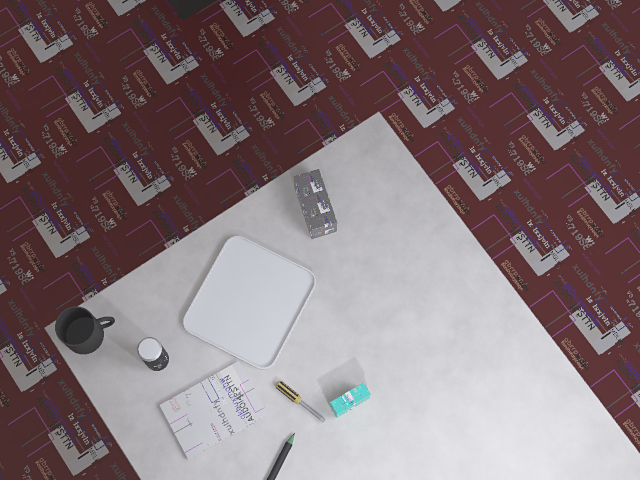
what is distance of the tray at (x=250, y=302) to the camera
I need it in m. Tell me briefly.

Roughly 2.51 m from the viewpoint.

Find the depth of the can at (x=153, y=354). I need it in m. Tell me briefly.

It's about 2.34 m away.

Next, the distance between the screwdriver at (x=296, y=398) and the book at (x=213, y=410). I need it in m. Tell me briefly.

My estimate is 0.19 m.

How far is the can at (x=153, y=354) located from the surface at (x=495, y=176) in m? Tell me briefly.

Around 1.45 m, point to point.

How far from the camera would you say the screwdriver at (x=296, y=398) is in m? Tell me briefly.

Estimated at 2.43 m.

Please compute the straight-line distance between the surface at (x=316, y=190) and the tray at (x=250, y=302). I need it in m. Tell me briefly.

Straight line: 0.30 m.

